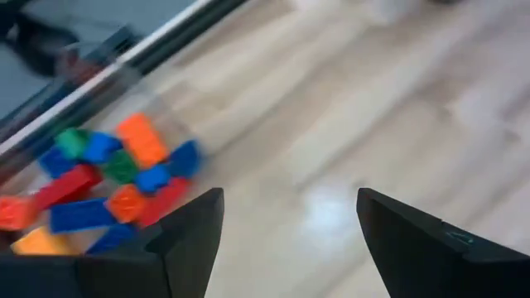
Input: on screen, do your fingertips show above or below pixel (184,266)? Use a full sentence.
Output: In the picture, the fingertips are above pixel (184,266).
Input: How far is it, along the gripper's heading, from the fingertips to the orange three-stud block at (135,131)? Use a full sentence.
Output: To be level with the orange three-stud block at (135,131), the gripper must still advance 0.204 m.
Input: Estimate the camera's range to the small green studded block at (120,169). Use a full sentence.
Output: The small green studded block at (120,169) appears at a camera distance of 0.304 m.
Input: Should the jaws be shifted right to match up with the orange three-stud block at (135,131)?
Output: no
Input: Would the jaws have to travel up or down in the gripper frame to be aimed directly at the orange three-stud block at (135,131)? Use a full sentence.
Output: To aim directly at the orange three-stud block at (135,131), the end effector must shift, in its own frame, down.
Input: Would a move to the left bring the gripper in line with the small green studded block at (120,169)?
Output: yes
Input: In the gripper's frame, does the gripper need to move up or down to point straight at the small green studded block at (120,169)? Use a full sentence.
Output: In the tool frame, pointing straight at the small green studded block at (120,169) requires the gripper to move down.
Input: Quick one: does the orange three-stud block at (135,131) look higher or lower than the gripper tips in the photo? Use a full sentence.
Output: In the photo, the orange three-stud block at (135,131) appears higher than the gripper tips.
